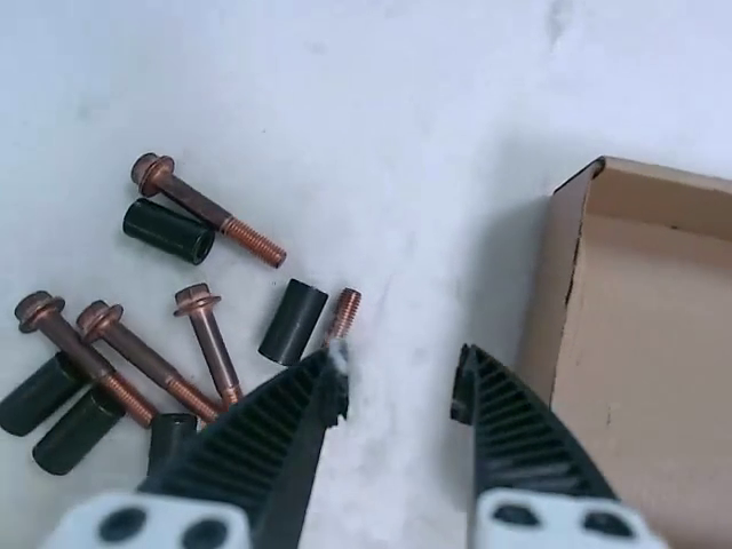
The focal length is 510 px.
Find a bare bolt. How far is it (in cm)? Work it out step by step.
Pixel: (195, 300)
Endpoints: (186, 287), (238, 380)
Size in the image = sqrt((238 - 186)^2 + (380 - 287)^2) = 107 px
Real size ≈ 4.4 cm
Depth = focal length * real size / size in the image = 510 * 4.4 / 107 = 21.0 cm
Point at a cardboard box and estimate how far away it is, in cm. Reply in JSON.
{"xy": [626, 348], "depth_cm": 21.8}
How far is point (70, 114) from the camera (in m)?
0.235
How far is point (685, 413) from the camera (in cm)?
21.5
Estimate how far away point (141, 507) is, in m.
0.075
